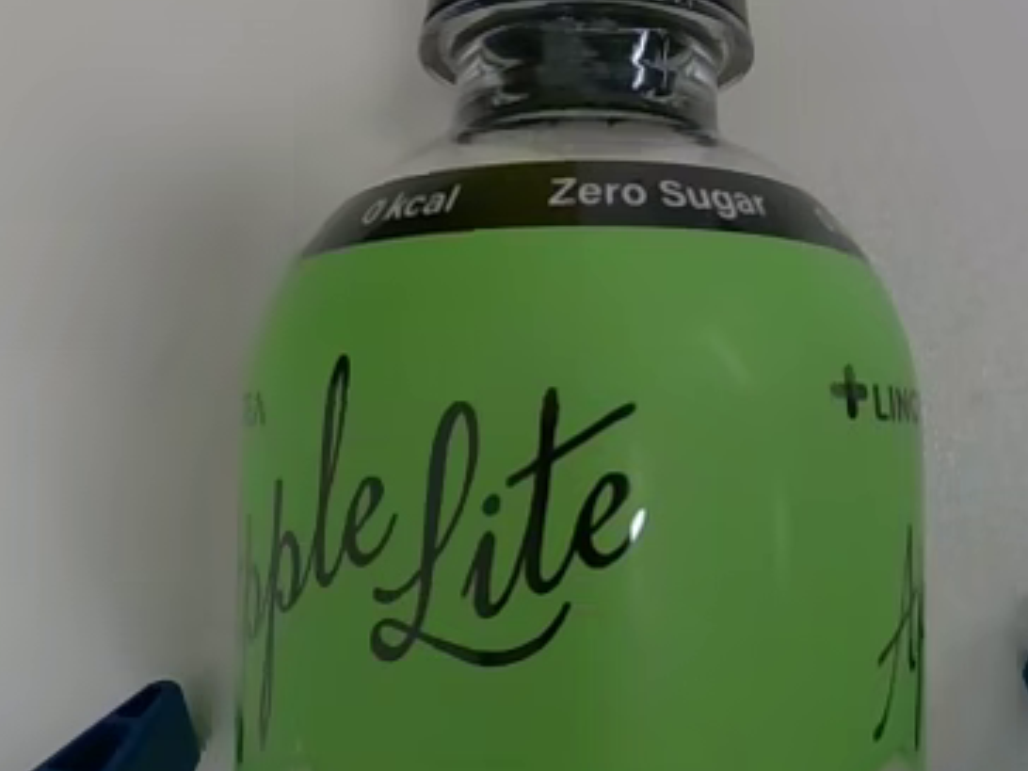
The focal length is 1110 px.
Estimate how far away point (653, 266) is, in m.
0.081
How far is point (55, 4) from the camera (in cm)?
14.5
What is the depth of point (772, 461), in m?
0.080
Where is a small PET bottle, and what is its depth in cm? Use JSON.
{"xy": [597, 741], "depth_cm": 7.6}
